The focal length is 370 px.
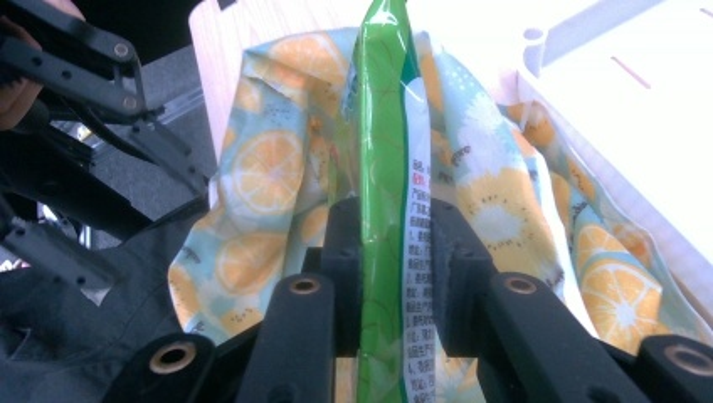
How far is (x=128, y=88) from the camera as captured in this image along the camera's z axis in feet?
0.523

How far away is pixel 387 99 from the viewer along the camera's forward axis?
3.42 inches

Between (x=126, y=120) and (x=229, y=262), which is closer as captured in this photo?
(x=126, y=120)

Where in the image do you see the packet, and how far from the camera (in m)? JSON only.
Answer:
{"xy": [382, 101], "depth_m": 0.087}

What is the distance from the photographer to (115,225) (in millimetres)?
468

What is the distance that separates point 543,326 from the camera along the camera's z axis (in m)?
0.059

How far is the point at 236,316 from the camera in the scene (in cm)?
22.0

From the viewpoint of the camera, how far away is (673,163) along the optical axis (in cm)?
21.3

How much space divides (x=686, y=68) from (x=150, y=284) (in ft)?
1.458

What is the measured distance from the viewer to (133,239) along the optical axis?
0.363m

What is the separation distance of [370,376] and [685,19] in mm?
313

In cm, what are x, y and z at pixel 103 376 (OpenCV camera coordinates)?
(-20.1, 14.0, 28.9)

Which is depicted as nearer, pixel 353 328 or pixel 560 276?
pixel 353 328

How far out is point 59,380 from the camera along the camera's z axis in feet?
0.947

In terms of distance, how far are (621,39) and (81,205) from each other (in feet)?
1.789

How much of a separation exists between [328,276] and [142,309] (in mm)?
318

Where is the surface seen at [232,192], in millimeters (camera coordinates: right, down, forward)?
(-69, -6, 207)

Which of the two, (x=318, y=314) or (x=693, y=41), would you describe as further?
(x=693, y=41)
